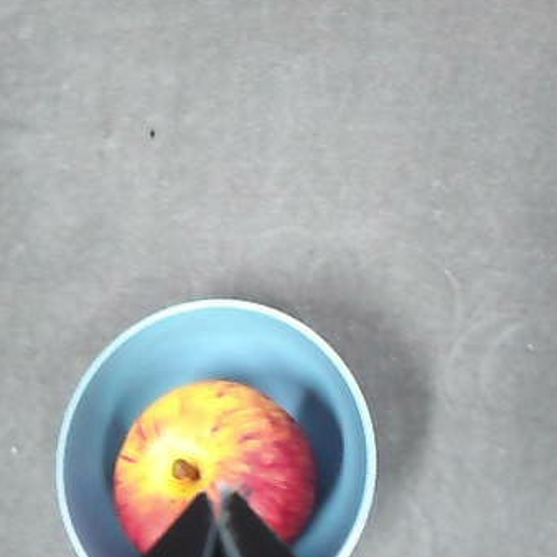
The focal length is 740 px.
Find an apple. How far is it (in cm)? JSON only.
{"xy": [211, 460], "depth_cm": 26.0}
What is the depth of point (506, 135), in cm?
32.2
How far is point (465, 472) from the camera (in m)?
0.300
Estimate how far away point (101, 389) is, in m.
0.296
